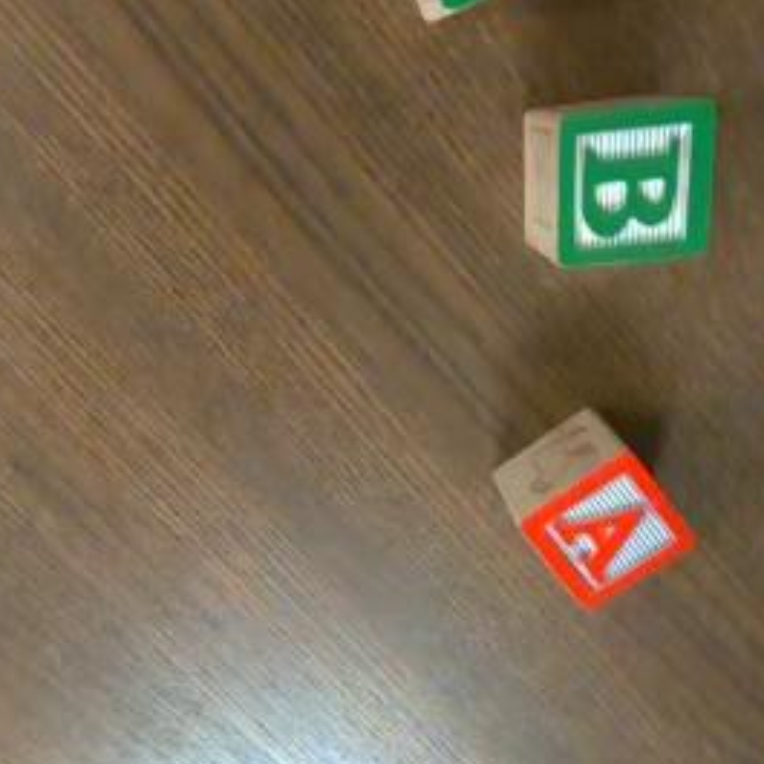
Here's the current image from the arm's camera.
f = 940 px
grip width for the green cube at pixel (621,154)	3.6 cm
